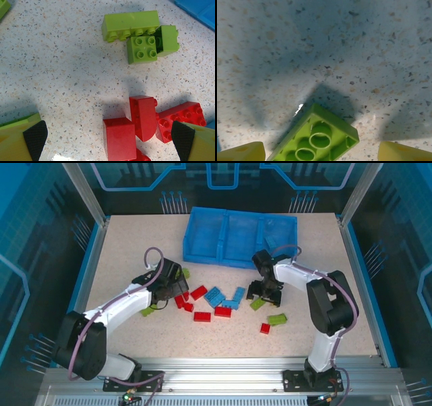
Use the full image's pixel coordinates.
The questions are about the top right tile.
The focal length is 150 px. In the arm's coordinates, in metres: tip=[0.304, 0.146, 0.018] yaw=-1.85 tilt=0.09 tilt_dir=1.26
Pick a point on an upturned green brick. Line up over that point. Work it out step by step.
Upturned green brick: at (312, 147)
Where the gripper would land: (321, 148)
Offset right in the image ≈ -0.004 m
Offset up in the image ≈ 0.001 m
Image right, in the arm's axes = (cos(yaw), sin(yaw)) = (cos(-1.85), sin(-1.85)) = (-0.276, -0.961)
Image up, in the arm's axes = (-sin(yaw), cos(yaw)) = (0.961, -0.276)
Move = offset right × image right + offset up × image up = -0.004 × (-0.276, -0.961) + 0.001 × (0.961, -0.276) = (0.002, 0.004) m
Goal = tip + move = (0.304, 0.146) + (0.002, 0.004) = (0.306, 0.150) m
Distance to move = √(0.002² + 0.004²) = 0.004 m
Lined up already (within 0.02 m)? 0.004 < 0.02, so yes
